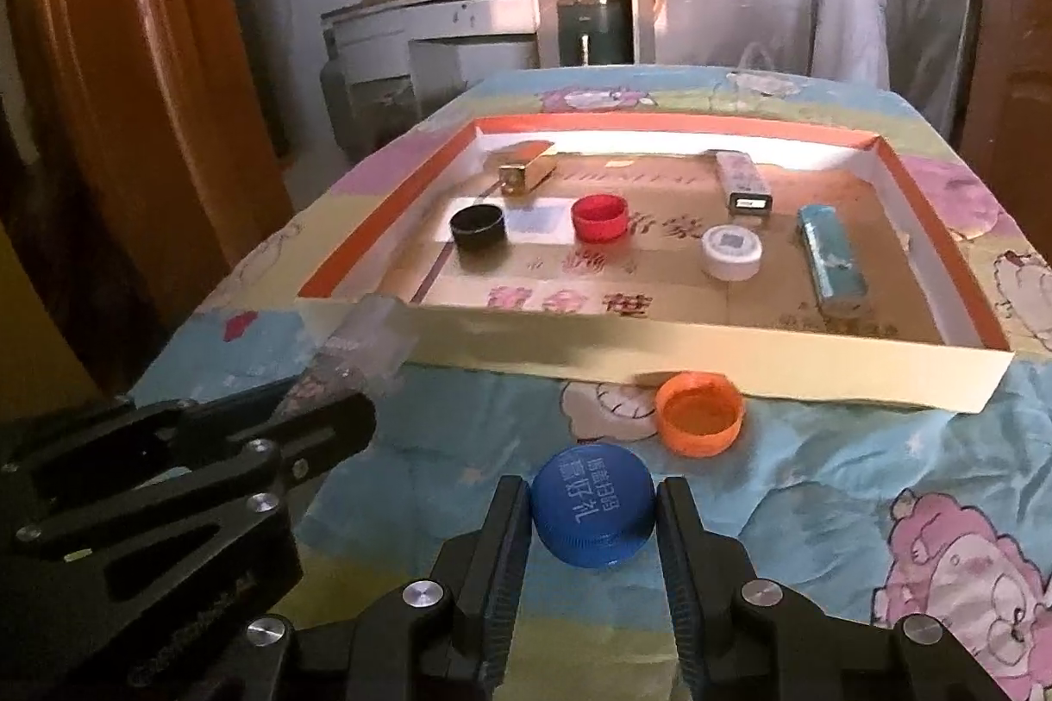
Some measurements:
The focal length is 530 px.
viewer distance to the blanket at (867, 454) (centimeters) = 16.6
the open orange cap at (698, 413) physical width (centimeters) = 3.1
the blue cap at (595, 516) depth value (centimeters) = 11.3
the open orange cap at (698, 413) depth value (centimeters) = 18.3
